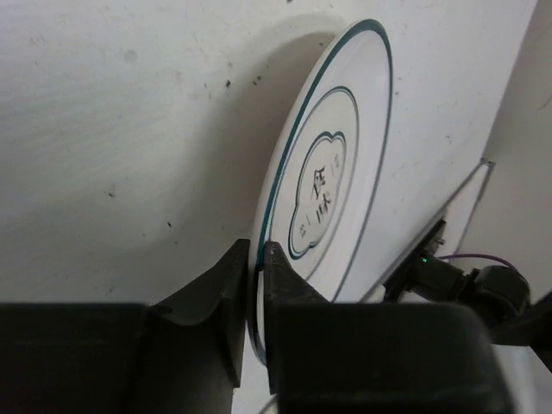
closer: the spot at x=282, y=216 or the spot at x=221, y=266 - the spot at x=221, y=266
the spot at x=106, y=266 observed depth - 12.7 centimeters
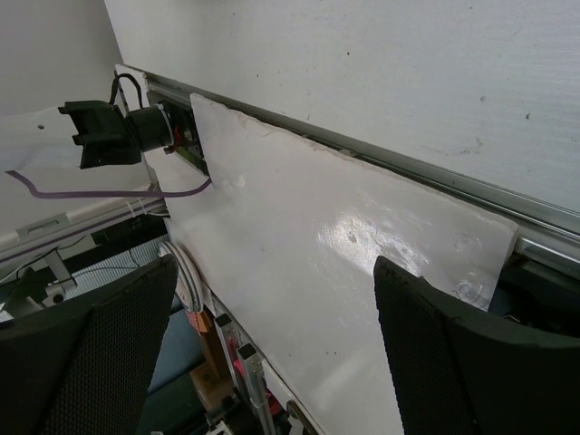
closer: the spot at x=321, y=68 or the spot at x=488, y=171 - the spot at x=488, y=171
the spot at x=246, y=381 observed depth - 78.2 centimeters
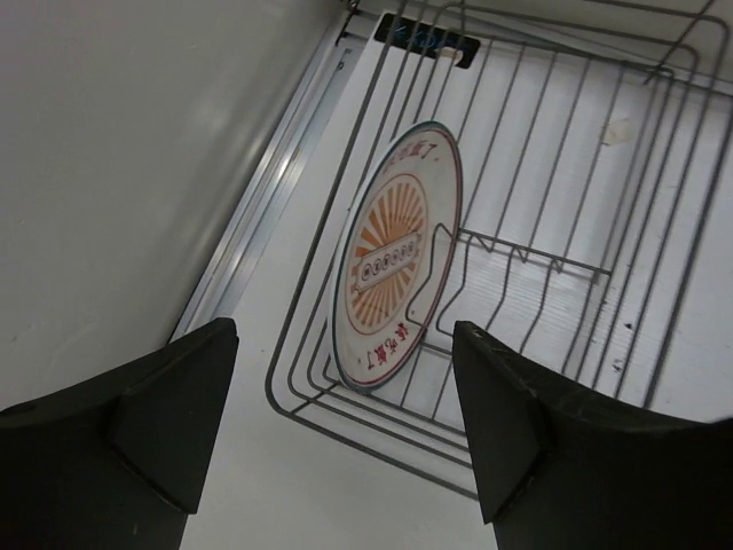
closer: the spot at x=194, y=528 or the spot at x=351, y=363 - the spot at x=351, y=363
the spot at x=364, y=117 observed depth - 47.3 centimeters
